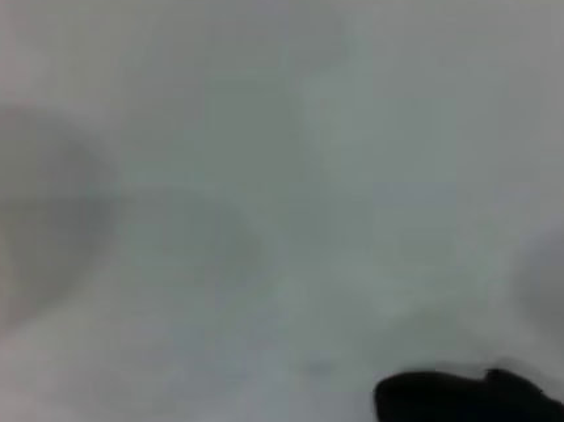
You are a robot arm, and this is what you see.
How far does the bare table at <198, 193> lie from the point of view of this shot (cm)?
Close to 25cm.
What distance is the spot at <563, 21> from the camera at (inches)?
I'd say 11in.
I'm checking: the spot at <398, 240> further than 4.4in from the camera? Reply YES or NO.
YES
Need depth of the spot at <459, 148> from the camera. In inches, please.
I'd say 10in.
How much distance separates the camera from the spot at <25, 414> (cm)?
That's 23cm.
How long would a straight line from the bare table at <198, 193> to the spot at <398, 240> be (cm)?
My estimate is 6cm.
